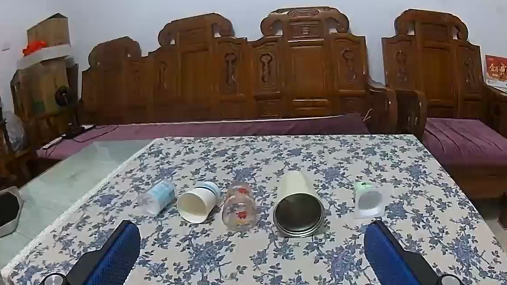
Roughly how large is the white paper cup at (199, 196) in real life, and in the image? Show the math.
True size ≈ 9.5 cm
Opposite edges: (184, 218), (210, 182)
Size in the image = √((210 - 184)² + (218 - 182)²) = 44 px
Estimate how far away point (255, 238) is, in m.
0.487
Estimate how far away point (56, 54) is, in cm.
171.5
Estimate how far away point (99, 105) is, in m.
1.914
